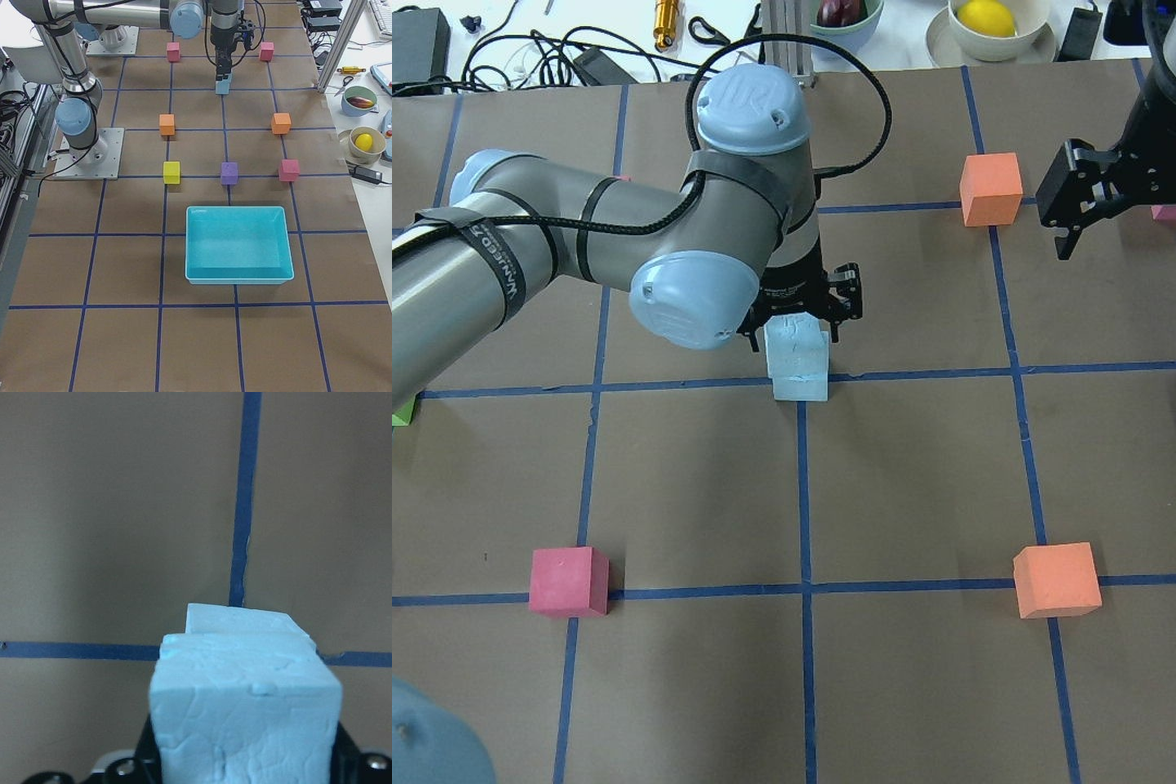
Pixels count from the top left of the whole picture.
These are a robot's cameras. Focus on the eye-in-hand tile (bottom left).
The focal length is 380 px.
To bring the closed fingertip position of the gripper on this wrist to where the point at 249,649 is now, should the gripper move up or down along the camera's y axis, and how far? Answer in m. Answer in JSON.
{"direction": "up", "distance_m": 0.034}

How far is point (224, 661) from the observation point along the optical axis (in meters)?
0.139

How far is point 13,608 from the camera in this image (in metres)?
0.228

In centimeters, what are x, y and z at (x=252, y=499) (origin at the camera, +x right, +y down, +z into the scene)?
(3.3, -5.1, 21.7)

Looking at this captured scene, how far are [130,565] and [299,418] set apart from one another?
126 mm

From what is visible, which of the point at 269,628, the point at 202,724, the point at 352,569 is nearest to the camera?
the point at 202,724

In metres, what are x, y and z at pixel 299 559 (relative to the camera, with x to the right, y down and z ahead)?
(0.061, -0.017, 0.223)

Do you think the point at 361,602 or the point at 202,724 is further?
the point at 361,602

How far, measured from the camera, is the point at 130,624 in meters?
0.230

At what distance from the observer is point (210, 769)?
0.414ft

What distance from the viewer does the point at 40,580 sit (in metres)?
0.225

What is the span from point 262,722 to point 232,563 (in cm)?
11.5

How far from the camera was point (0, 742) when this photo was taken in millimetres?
244

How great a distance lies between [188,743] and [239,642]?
46 millimetres

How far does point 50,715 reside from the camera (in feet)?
0.791

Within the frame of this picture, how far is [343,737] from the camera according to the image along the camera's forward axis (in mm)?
130

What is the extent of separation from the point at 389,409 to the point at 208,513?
11.6 centimetres

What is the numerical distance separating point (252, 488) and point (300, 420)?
45mm

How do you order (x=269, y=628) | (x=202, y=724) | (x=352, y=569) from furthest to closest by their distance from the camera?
(x=352, y=569) → (x=269, y=628) → (x=202, y=724)

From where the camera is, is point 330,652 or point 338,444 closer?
point 338,444

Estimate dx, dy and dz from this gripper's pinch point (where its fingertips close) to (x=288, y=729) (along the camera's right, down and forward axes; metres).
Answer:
(0.012, -0.011, -0.034)

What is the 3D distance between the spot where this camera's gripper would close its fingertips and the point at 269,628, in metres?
0.059

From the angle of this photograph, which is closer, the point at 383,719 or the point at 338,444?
the point at 338,444

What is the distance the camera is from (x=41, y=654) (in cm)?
23.3

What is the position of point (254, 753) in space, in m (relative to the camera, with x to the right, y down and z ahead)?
(0.020, 0.055, 0.126)

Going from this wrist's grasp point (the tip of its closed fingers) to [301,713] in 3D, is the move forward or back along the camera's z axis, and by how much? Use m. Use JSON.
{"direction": "back", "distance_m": 0.035}

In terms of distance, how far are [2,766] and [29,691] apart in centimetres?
5.7
